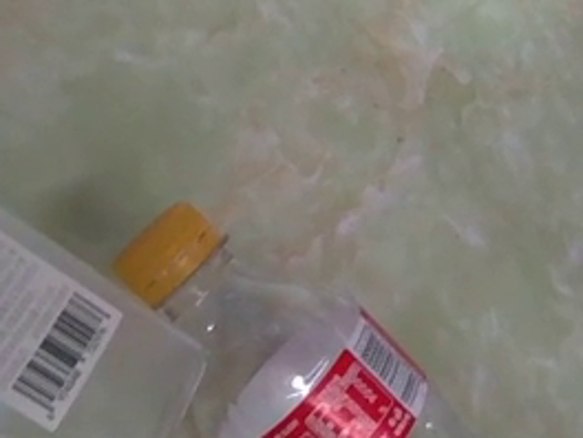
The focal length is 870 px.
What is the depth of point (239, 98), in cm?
34.7
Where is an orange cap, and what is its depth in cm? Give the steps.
Pixel: (182, 237)
Edge pixels: (145, 231), (190, 276)
Apparent span = √((190 - 145)² + (276 - 231)²) = 64 px
True span ≈ 1.9 cm
Distance = focal length · true span / apparent span = 870 · 1.9 / 64 = 25.8 cm
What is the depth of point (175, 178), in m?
0.31
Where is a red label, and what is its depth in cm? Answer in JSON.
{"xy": [338, 436], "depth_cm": 24.2}
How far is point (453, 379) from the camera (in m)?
0.36
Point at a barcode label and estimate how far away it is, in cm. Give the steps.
Pixel: (374, 346)
Edge pixels: (358, 331), (422, 401)
Apparent span = √((422 - 358)² + (401 - 331)²) = 95 px
True span ≈ 2.9 cm
Distance = focal length · true span / apparent span = 870 · 2.9 / 95 = 26.6 cm
